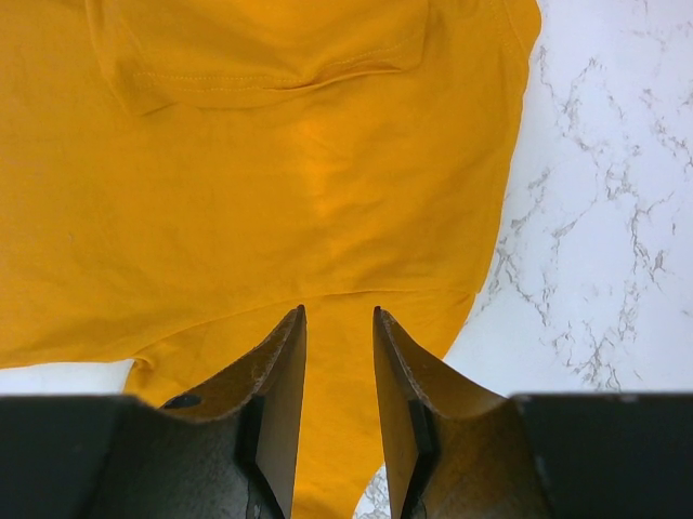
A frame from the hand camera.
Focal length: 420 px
the yellow cloth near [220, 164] left/right from fingers: Left by 65 millimeters.
the yellow cloth distance along gripper axis: 108 millimeters.
